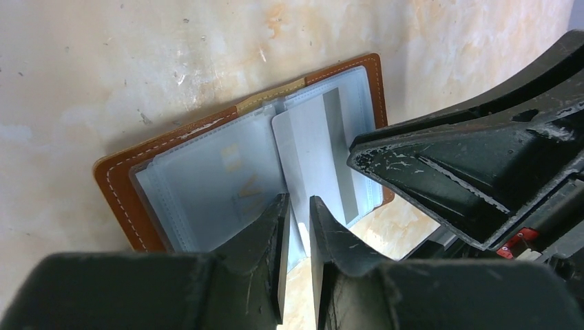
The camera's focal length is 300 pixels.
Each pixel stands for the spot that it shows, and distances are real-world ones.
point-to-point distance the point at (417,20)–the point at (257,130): 145 mm
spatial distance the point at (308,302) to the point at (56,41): 195 mm
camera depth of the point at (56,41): 90 mm
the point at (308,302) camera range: 206 mm
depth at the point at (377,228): 238 mm
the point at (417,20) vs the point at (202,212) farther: the point at (417,20)
